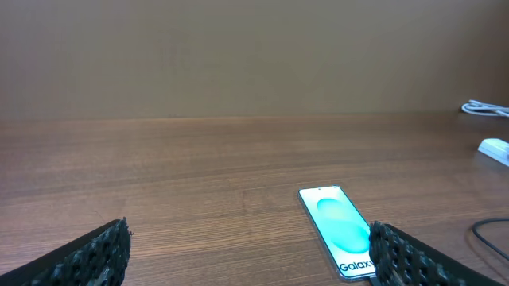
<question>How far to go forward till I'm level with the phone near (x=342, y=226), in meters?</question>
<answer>0.178</answer>
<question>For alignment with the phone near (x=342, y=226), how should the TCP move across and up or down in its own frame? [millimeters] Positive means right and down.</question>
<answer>112, 166</answer>
